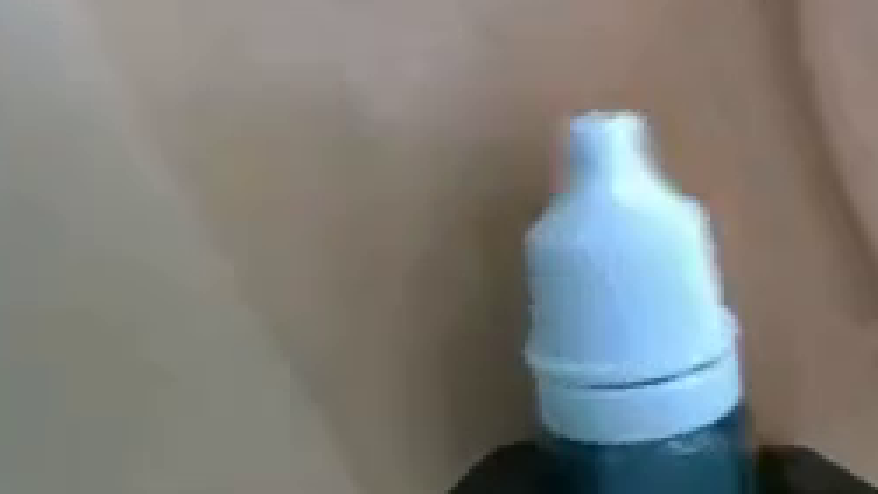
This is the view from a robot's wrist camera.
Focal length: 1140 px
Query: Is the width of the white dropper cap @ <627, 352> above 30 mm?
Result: No
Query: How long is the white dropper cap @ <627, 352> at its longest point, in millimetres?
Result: 27 mm
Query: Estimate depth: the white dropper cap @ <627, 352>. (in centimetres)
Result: 9.2 cm
